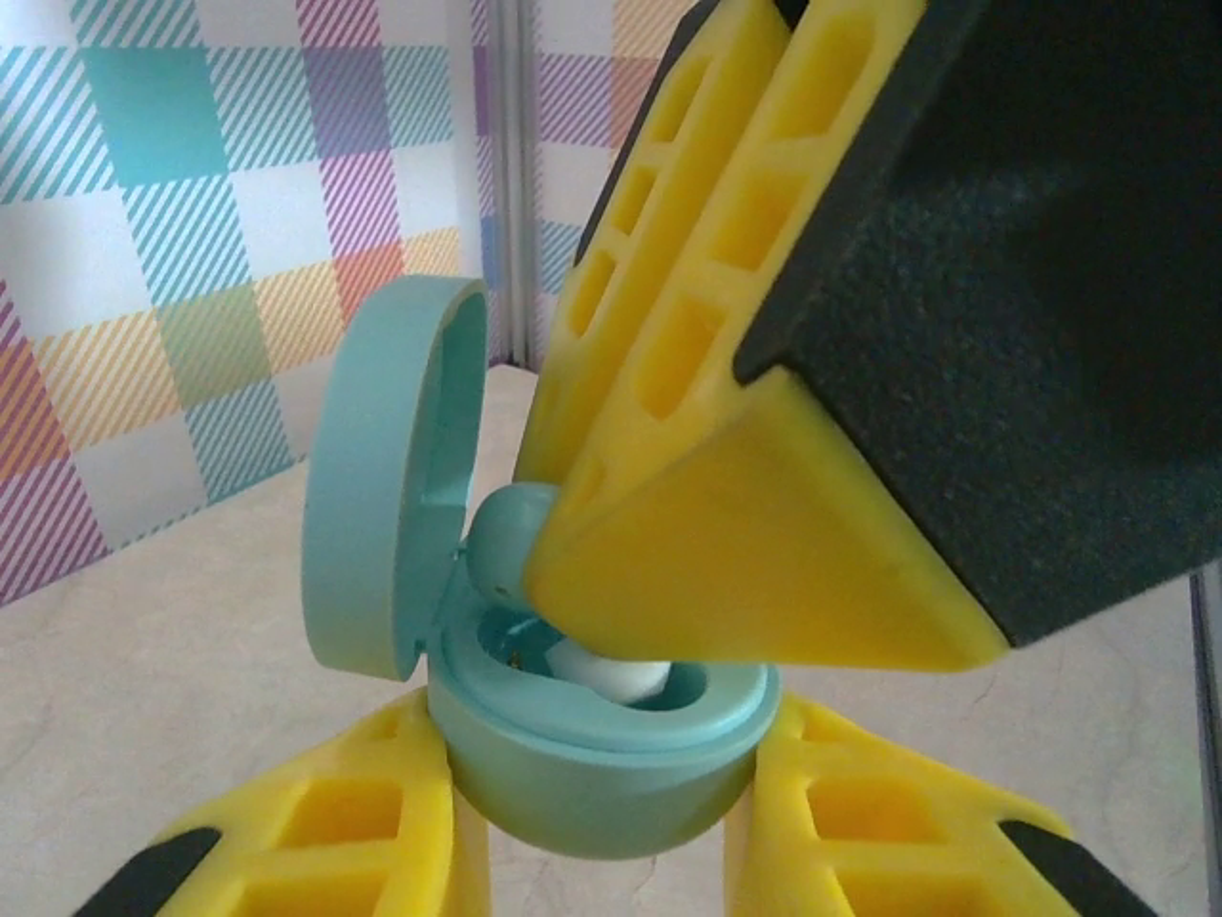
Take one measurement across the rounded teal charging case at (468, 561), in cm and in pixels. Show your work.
Physical size ≈ 5.4 cm
Endpoints: (331, 381), (682, 842)
Size in the image = √((682 − 331)² + (842 − 381)²) = 579 px
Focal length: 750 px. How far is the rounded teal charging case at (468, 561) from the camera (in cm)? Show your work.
Distance from the camera = focal length × physical size ÷ size in the image = 750 × 5.4 ÷ 579 = 7.0 cm
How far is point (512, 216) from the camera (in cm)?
86.9
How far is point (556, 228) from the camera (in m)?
0.880
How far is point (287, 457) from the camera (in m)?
0.717
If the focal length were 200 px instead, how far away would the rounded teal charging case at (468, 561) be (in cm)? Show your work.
Distance from the camera = focal length × physical size ÷ size in the image = 200 × 5.4 ÷ 579 = 1.9 cm
